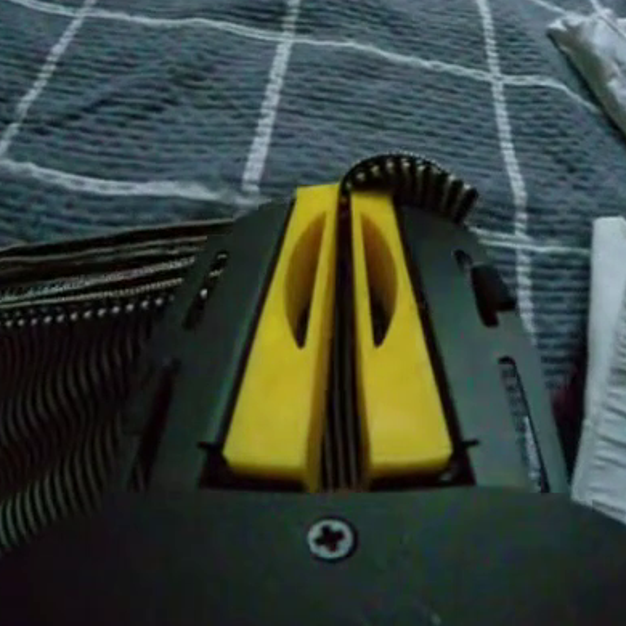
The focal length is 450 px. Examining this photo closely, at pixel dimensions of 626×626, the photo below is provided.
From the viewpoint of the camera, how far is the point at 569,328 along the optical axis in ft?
1.406

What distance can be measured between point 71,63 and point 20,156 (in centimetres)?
14.2

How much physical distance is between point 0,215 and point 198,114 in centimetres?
23.8

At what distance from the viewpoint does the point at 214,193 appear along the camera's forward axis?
434 mm

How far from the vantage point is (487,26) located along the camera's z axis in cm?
54.1

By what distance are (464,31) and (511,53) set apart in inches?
3.03

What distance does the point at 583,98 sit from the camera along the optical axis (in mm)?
519

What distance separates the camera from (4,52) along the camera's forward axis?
17.17 inches

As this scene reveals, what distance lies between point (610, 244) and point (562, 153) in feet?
0.536

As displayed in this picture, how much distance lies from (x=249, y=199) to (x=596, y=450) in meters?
0.388

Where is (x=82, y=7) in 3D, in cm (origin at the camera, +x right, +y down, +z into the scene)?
(-33.2, -39.0, 47.8)

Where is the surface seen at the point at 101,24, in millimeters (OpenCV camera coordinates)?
(-290, -354, 475)

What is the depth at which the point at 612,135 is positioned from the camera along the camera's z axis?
19.89 inches

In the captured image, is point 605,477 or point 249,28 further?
point 249,28

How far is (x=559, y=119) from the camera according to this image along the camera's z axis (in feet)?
1.642

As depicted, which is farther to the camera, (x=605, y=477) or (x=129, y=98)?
(x=129, y=98)

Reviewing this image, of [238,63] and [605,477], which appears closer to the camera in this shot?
[605,477]

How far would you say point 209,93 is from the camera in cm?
46.5

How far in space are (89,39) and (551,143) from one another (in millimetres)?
613

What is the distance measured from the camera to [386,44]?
51.3 cm

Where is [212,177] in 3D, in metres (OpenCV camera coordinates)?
(-0.104, -0.133, 0.438)
